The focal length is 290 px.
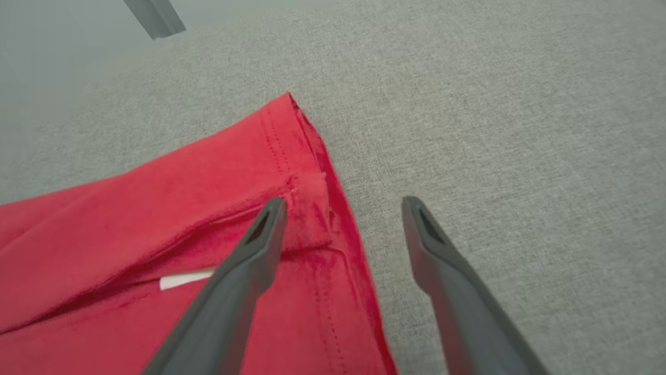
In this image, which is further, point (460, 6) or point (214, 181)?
point (460, 6)

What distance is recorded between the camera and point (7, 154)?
21.5 cm

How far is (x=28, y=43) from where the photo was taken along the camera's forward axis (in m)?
0.521

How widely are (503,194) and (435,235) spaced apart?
0.070 meters

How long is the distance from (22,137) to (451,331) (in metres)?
0.327

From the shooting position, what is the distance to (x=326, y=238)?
0.127 m

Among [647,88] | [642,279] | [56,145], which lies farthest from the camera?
[56,145]

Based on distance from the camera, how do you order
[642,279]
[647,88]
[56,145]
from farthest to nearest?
1. [56,145]
2. [647,88]
3. [642,279]

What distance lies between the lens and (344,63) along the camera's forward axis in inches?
8.00

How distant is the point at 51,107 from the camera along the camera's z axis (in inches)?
9.56

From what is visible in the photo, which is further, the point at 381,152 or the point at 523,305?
the point at 381,152

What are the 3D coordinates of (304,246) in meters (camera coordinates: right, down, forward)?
(-0.012, 0.026, 0.127)

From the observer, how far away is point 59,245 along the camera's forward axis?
0.138 m

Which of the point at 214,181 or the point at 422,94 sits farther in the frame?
the point at 422,94

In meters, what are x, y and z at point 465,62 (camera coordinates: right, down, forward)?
(0.086, -0.081, 0.186)

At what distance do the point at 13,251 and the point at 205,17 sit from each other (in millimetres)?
548

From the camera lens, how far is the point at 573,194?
13.2 cm

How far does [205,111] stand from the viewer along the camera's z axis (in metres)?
0.198

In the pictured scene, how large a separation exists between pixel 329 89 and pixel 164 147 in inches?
4.43

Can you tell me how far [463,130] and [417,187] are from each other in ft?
0.148

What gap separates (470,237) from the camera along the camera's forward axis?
0.129 metres

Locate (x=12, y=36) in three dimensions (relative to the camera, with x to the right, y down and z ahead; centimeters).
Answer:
(-60.0, -28.2, 50.4)

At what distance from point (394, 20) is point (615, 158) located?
0.170 meters
